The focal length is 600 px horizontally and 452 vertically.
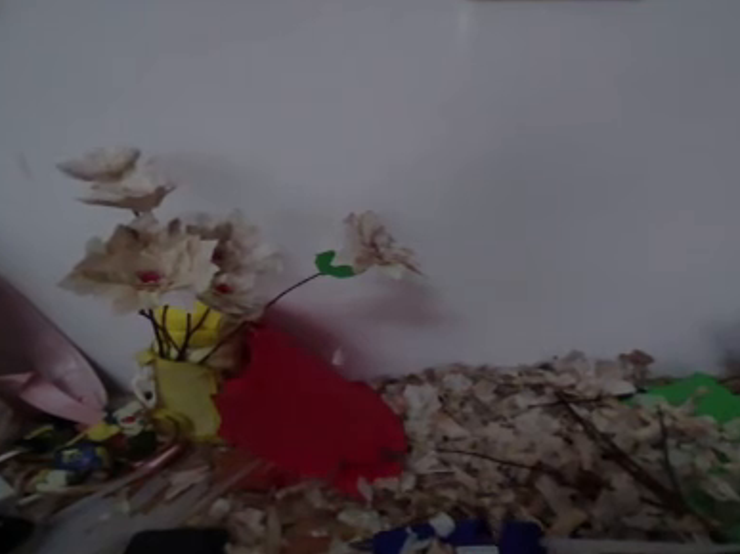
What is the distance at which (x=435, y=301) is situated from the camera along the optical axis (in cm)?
66.0

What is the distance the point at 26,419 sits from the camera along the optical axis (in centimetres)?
64.4

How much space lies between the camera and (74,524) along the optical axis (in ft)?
1.64

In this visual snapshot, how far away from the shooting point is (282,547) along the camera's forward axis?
1.527ft

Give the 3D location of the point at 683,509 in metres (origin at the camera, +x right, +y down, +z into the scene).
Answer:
(0.238, 0.233, 0.454)

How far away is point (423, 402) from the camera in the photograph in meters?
0.61

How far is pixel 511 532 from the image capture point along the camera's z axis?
327 millimetres

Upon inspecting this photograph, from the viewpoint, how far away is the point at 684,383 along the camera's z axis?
60.5 cm

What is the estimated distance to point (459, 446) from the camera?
550 millimetres

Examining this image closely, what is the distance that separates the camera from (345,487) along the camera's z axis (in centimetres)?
49.1
